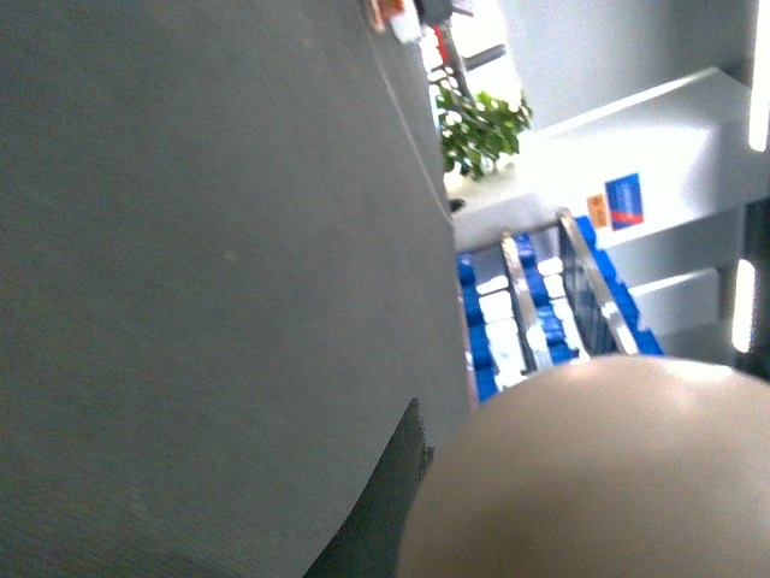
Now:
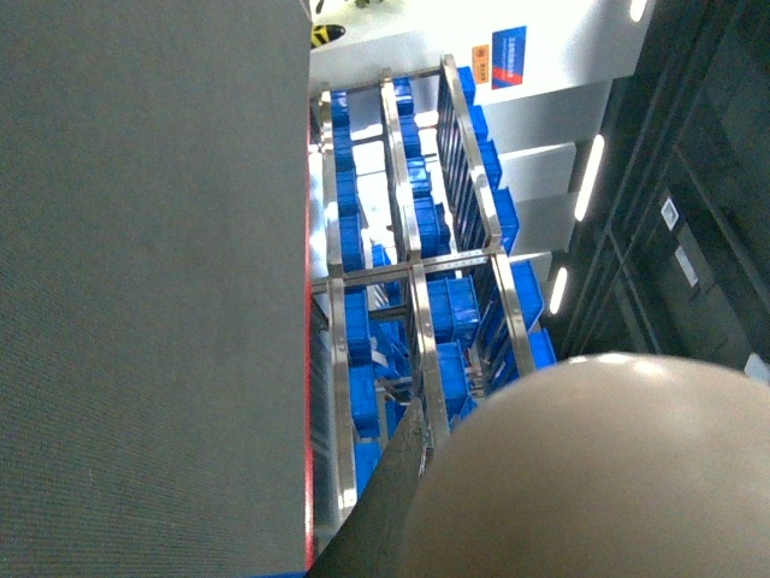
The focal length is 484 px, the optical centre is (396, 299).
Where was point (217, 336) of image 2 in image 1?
hidden
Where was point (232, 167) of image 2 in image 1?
[418, 387]
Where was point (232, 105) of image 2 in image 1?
[413, 333]
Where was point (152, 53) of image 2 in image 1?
[372, 325]
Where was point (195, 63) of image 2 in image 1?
[392, 315]
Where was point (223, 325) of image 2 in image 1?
hidden
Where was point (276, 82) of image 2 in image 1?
[435, 296]
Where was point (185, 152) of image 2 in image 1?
[393, 390]
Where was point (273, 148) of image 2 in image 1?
[440, 354]
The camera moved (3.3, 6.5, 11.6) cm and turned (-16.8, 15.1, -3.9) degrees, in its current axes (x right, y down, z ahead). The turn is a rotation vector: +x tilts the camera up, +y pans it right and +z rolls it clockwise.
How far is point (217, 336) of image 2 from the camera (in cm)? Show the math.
Same point in image 1: hidden, so can't triangulate
Depth ≈ 40.8 cm
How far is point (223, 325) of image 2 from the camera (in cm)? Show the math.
Same point in image 1: hidden, so can't triangulate
Depth ≈ 42.3 cm
